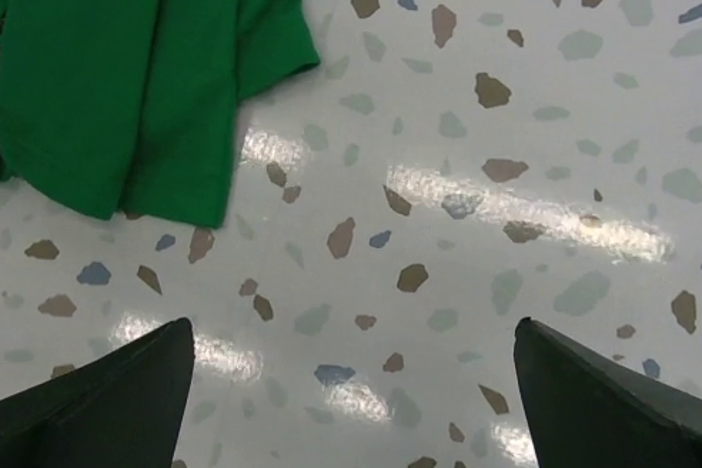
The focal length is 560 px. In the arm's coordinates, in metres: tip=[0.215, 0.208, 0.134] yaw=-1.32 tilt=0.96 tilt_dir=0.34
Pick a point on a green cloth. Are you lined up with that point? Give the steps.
Green cloth: at (79, 56)
Where the gripper would land if lowered vertically: (390, 324)
Offset right in the image ≈ -0.130 m
Offset up in the image ≈ 0.117 m
Image right, in the arm's axes = (cos(yaw), sin(yaw)) = (cos(-1.32), sin(-1.32)) = (0.248, -0.969)
Image up, in the arm's axes = (-sin(yaw), cos(yaw)) = (0.969, 0.248)
Move = offset right × image right + offset up × image up = -0.130 × (0.248, -0.969) + 0.117 × (0.969, 0.248) = (0.081, 0.155) m
Goal = tip + move = (0.215, 0.208) + (0.081, 0.155) = (0.296, 0.363) m
Distance to move = √(0.081² + 0.155²) = 0.175 m
Lined up (within 0.02 m)? 0.175 ≥ 0.02, so no
